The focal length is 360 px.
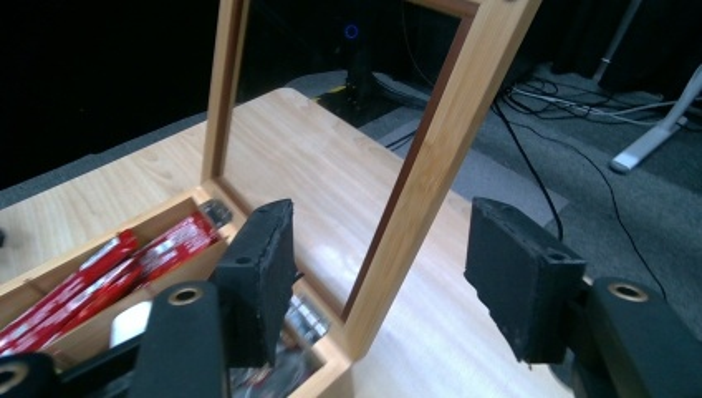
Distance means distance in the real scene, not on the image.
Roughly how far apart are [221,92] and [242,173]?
69mm

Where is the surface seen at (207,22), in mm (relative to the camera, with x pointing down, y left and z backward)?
(-642, 512, -1291)

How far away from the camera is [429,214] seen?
7.05 inches

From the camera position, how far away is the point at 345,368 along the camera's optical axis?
229 millimetres

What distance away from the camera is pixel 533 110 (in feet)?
5.439

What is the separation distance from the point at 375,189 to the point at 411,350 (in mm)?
166

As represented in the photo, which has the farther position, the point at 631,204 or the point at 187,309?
the point at 631,204

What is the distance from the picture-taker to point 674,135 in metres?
1.498

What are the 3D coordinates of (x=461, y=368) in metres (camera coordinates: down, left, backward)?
(0.139, -0.092, -0.296)

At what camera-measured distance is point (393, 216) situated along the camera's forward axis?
0.627 ft

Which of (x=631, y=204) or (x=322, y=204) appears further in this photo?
(x=631, y=204)

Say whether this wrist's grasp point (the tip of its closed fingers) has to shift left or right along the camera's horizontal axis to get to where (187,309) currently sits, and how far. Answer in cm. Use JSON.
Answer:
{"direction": "left", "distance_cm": 3.7}

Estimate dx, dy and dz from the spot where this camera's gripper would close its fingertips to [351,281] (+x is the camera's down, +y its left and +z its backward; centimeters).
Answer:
(4.5, 0.8, -12.5)

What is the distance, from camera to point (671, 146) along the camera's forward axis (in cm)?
145.0

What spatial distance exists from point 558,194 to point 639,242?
27.8 centimetres

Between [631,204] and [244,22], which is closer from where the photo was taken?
[244,22]

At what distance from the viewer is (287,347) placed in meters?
0.255

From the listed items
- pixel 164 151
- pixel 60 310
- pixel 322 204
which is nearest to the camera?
pixel 322 204

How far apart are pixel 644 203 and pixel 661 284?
34.2cm

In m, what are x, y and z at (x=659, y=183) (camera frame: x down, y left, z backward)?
(-0.062, -1.146, -1.317)

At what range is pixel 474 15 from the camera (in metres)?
0.142

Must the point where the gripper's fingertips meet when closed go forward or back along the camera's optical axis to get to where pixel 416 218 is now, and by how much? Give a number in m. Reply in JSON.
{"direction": "forward", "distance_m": 0.069}

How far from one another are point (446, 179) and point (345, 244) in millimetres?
93

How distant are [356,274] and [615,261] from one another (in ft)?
3.923

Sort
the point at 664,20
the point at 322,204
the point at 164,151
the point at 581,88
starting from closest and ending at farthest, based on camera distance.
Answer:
the point at 322,204, the point at 164,151, the point at 664,20, the point at 581,88

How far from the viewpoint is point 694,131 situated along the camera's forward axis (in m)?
1.510

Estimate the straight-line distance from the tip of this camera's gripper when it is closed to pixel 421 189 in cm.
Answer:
7.0
